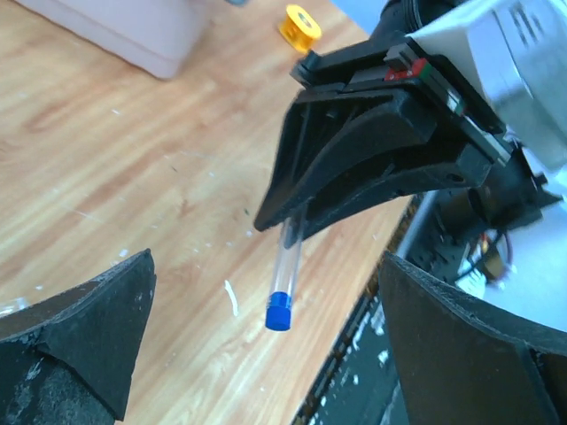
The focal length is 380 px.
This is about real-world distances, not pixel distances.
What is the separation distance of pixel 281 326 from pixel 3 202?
0.276 m

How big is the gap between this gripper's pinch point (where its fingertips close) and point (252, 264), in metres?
0.243

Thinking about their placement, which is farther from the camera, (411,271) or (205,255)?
(205,255)

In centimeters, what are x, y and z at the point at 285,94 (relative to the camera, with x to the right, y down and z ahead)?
(0.2, -16.1, 52.5)

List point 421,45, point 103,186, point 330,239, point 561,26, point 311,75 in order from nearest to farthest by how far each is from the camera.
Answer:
point 561,26 → point 421,45 → point 311,75 → point 103,186 → point 330,239

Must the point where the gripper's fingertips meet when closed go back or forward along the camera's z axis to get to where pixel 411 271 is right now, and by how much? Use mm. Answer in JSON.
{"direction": "back", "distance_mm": 29}

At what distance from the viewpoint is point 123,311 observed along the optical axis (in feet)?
0.366

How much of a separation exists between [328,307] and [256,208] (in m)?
0.130

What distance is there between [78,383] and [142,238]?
279 mm

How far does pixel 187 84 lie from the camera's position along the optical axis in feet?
1.504

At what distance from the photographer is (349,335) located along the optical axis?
1.312 ft

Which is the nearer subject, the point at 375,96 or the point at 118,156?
the point at 375,96

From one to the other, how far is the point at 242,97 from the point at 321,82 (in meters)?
0.292

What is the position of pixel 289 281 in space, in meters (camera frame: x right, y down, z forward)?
(0.003, 0.036, 0.200)

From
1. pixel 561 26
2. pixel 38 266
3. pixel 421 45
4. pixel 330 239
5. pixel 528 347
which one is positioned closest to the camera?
pixel 528 347

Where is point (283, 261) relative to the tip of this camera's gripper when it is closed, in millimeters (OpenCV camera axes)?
(6, 8, 57)

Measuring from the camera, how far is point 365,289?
43.6cm

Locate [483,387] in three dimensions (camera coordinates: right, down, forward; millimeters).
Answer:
(40, 35, 78)

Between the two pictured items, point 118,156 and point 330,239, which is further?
point 330,239

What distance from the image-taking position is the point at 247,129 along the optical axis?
467 millimetres

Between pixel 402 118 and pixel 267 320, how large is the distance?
0.364 feet

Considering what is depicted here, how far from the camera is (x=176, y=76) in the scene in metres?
0.457

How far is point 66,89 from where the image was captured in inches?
15.21

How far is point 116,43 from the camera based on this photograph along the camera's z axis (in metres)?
0.409

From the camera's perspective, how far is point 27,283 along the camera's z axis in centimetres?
29.5

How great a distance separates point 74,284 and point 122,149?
0.145 m

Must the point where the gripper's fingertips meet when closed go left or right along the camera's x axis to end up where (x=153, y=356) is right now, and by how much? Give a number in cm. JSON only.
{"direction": "left", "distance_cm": 10.1}
